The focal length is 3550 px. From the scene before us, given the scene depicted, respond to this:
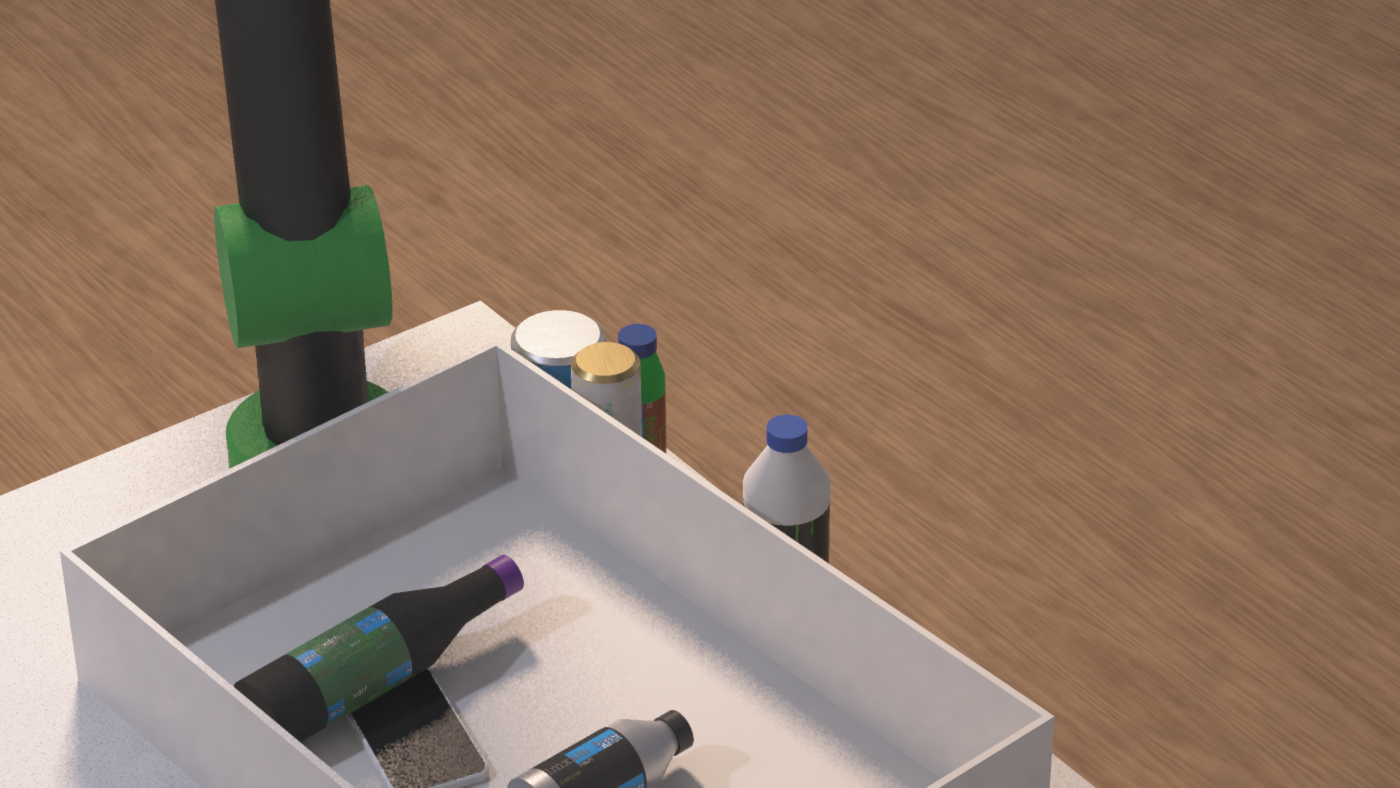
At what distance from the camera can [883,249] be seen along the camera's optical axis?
15.441 feet

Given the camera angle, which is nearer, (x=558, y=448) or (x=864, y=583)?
(x=558, y=448)

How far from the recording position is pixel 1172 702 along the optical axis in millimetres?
3946

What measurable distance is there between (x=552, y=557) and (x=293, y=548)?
0.197 meters

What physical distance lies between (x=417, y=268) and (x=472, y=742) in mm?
2197

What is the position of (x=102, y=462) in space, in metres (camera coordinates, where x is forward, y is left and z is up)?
(2.828, 0.476, -0.055)

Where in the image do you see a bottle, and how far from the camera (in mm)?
(373, 650), 2535 mm

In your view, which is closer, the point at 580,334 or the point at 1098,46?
the point at 580,334

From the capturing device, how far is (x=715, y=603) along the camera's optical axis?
2.647m

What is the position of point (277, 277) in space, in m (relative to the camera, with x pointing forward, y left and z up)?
(2.666, 0.318, 0.088)

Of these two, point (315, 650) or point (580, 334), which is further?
point (580, 334)

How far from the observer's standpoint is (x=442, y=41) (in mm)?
5170

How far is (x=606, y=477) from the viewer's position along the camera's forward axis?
2696 mm

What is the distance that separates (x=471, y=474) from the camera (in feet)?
9.160

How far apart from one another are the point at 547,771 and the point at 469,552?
0.329 m

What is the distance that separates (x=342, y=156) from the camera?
267.9 cm

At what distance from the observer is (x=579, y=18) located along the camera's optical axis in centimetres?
522.2

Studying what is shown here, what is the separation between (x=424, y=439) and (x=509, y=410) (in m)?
0.075
